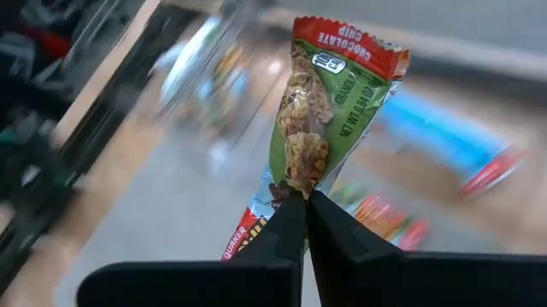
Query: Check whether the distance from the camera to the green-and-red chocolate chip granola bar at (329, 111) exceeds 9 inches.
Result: No.
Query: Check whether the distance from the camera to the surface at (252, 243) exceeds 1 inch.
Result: Yes.
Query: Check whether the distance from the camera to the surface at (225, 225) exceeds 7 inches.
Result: Yes.
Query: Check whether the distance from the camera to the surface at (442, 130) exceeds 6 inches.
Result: Yes.
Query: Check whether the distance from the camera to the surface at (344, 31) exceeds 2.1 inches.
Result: Yes.
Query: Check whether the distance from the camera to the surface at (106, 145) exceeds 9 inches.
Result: Yes.
